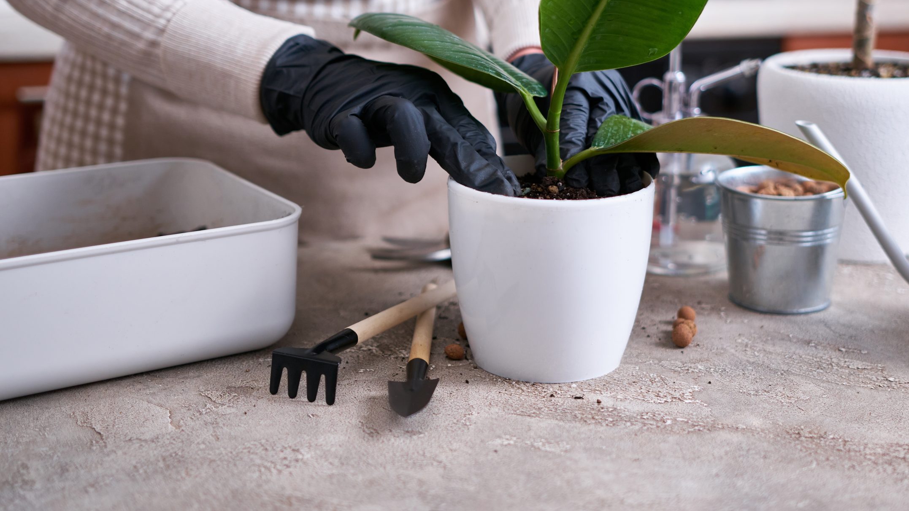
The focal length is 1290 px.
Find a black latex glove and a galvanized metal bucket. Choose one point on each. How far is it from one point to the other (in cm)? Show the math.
Black latex glove: pixel (378, 114), depth ≈ 89.4 cm
Galvanized metal bucket: pixel (779, 243), depth ≈ 97.1 cm
Offset across the image ≈ 30.7 cm
Depth offset = 97.1 − 89.4 = 7.7 cm
Total distance = √(offset across the image² + depth offset²) = √(30.7² + 7.7²) = 31.7 cm
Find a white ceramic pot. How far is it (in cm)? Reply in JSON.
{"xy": [549, 281], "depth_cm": 83.1}
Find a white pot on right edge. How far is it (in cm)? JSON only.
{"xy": [876, 135], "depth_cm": 107.2}
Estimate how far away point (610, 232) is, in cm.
82.9
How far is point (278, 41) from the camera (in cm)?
99.4
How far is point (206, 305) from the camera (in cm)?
86.2
